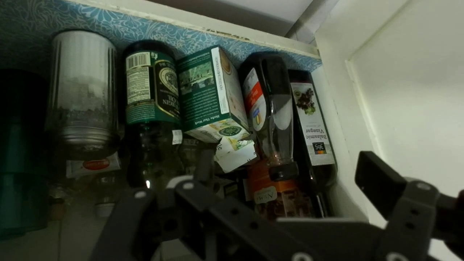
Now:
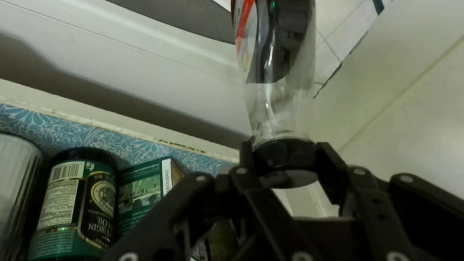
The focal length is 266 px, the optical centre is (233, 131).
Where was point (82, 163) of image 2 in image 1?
[148, 53]
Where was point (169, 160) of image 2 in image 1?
[217, 48]
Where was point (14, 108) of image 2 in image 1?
[88, 7]
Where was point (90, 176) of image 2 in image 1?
[156, 64]
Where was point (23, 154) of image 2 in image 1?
[103, 48]
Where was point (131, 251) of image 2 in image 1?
on the gripper
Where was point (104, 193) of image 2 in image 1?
[169, 77]
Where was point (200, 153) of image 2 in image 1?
[244, 40]
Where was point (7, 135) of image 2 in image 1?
[88, 32]
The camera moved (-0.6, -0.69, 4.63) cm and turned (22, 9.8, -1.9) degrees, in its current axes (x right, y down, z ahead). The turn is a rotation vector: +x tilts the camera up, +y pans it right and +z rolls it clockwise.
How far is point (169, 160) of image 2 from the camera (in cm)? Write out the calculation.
Same point in image 1: (217, 48)
Lens distortion: small
With the camera's turn undone = (217, 48) rotated by (-22, -9.8, 1.9) degrees = (173, 151)
Disparity in y = 151 - 160 = -9 px, too small to triangulate
Depth by eye ≈ 32.3 cm
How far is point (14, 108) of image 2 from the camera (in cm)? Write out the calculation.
Same point in image 1: (88, 7)
Lens distortion: small
With the camera's turn undone = (88, 7) rotated by (-22, -9.8, 1.9) degrees = (44, 105)
Disparity in x = 44 - 14 = 30 px
Pixels from centre = 44 - 233 = -189 px
Depth = (focal length · move right - pixels from centre · move ahead) / disparity = (266 · (-0.6) - (-189) · 4.63) / 30 = (-159.6 - (-875.07)) / 30 = 715.47 / 30 = 23.8 cm
